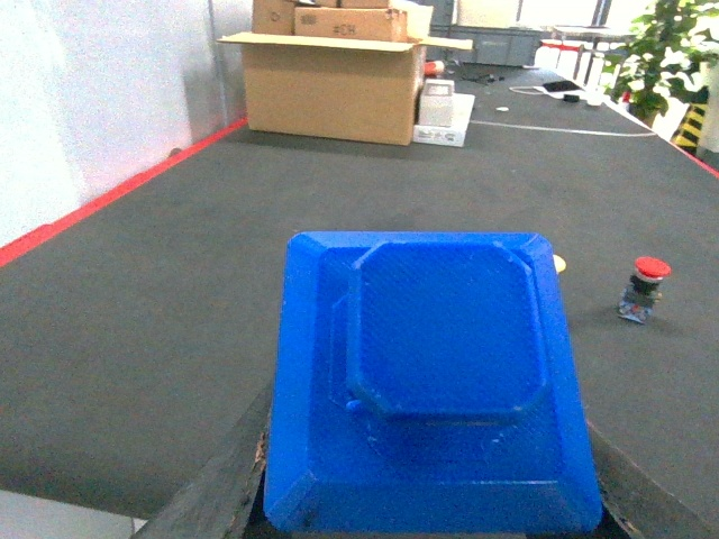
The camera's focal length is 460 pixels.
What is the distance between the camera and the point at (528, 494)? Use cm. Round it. From where the picture was taken, the point at (528, 494) is about 6 centimetres away.
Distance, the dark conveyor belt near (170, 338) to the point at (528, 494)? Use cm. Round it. The direct distance between the dark conveyor belt near (170, 338) and the point at (528, 494) works out to 53 centimetres.
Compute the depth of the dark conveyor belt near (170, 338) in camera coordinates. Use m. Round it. Relative to the camera, the dark conveyor belt near (170, 338) sits at a depth of 0.52 metres.
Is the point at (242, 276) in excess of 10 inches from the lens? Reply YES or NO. YES
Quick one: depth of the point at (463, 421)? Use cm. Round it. The range from the camera to the point at (463, 421) is 6 centimetres.
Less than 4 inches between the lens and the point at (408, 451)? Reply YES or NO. YES
